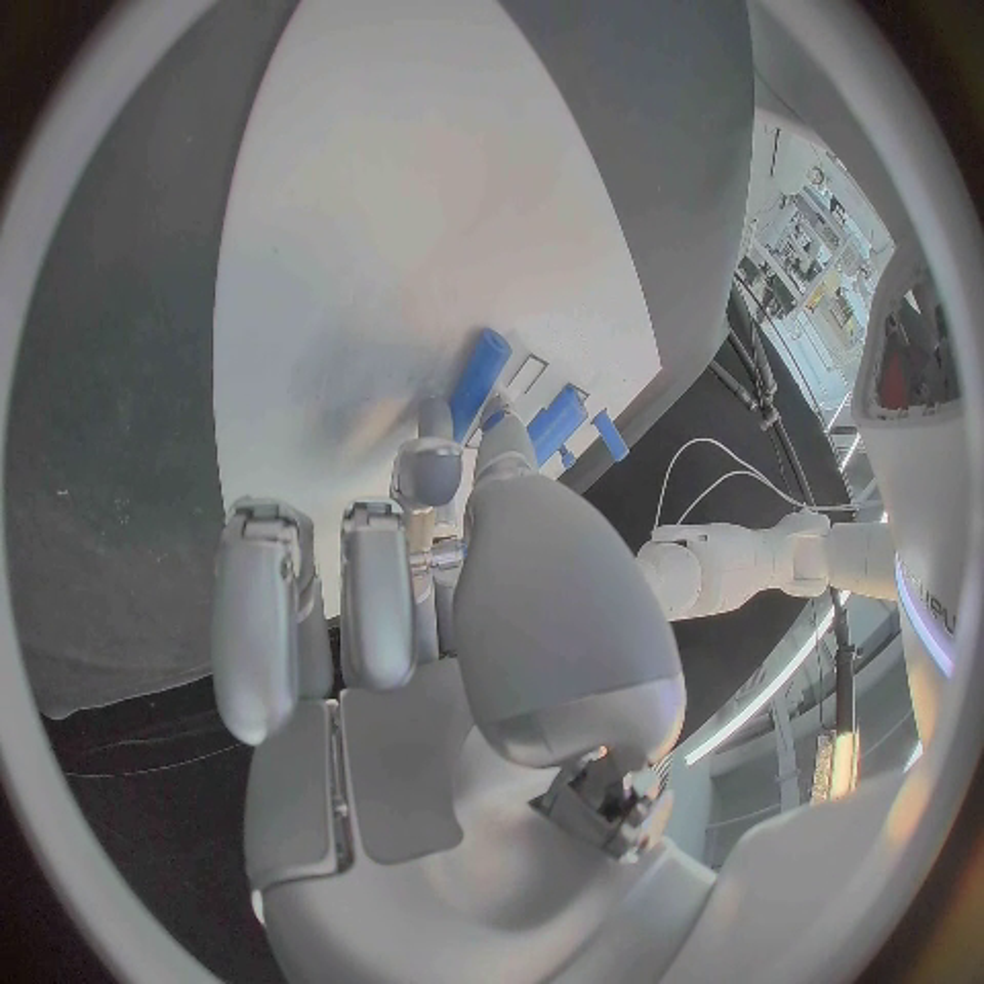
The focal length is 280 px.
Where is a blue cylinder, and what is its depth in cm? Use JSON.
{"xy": [564, 415], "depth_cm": 15.3}
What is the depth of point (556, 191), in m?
0.07
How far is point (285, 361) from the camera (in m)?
0.07
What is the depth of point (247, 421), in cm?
7.3
